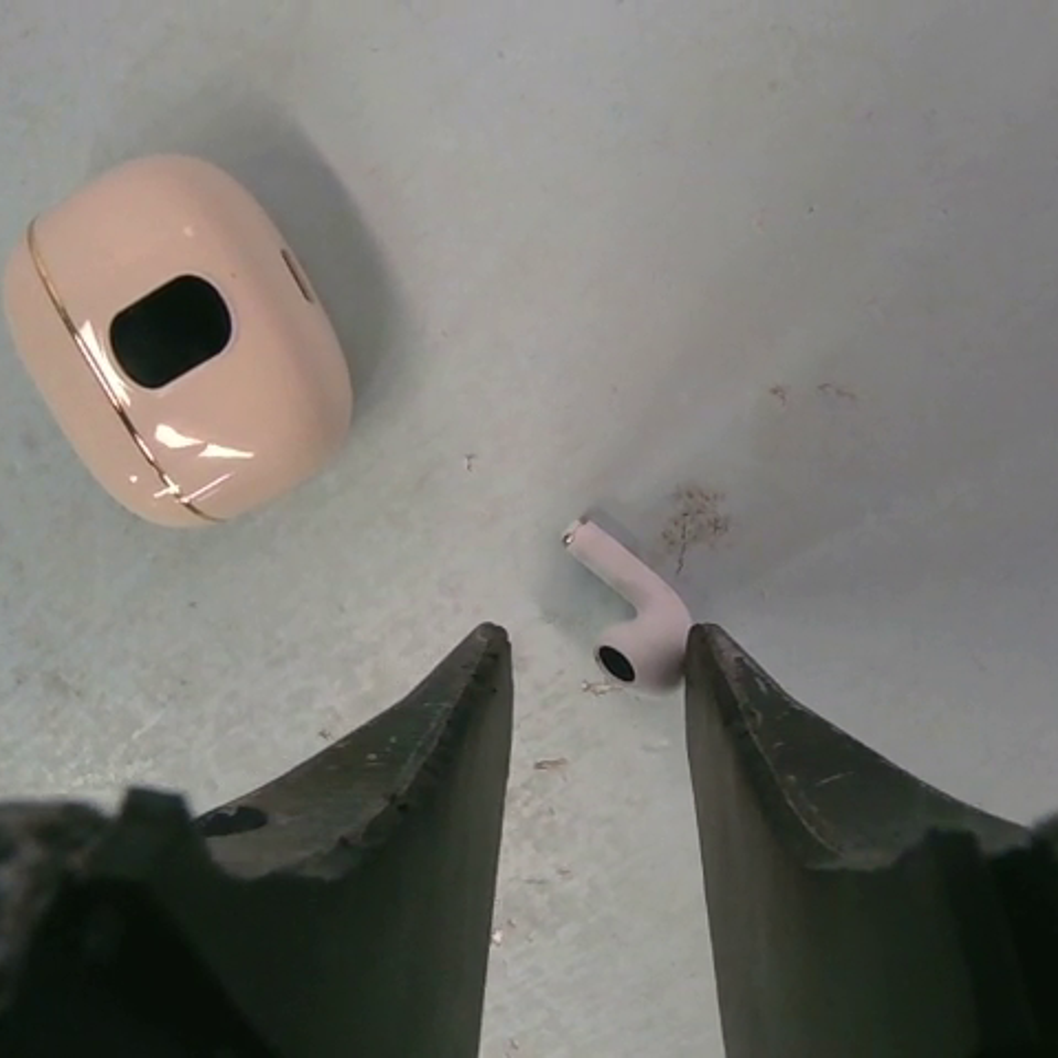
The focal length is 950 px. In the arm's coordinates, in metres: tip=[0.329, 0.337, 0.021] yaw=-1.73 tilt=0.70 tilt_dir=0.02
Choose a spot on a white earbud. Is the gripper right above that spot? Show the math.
White earbud: at (640, 644)
Where the gripper would land: (606, 621)
Gap right in the image: about 0.006 m
Gap up in the image: about -0.003 m
Image right, in the arm's axes = (cos(yaw), sin(yaw)) = (cos(-1.73), sin(-1.73)) = (-0.159, -0.987)
Image up, in the arm's axes = (-sin(yaw), cos(yaw)) = (0.987, -0.159)
Move = gap right * image right + gap up * image up = 0.006 * (-0.159, -0.987) + (-0.003) * (0.987, -0.159) = (-0.004, -0.005) m
Goal = tip + move = (0.329, 0.337) + (-0.004, -0.005) = (0.325, 0.332) m
Length of the move = sqrt((-0.004)^2 + (-0.005)^2) = 0.006 m
Lined up (within 0.02 m)? 0.006 < 0.02, so yes
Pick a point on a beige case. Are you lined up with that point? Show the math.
Beige case: at (166, 314)
Where the gripper would land: (606, 621)
Gap right in the image: about -0.060 m
Gap up in the image: about 0.052 m
Image right, in the arm's axes = (cos(yaw), sin(yaw)) = (cos(-1.73), sin(-1.73)) = (-0.159, -0.987)
Image up, in the arm's axes = (-sin(yaw), cos(yaw)) = (0.987, -0.159)
Move = gap right * image right + gap up * image up = -0.060 * (-0.159, -0.987) + 0.052 * (0.987, -0.159) = (0.061, 0.051) m
Goal = tip + move = (0.329, 0.337) + (0.061, 0.051) = (0.390, 0.388) m
Length of the move = sqrt(0.061^2 + 0.051^2) = 0.080 m
Lined up (within 0.02 m)? 0.080 >= 0.02, so no
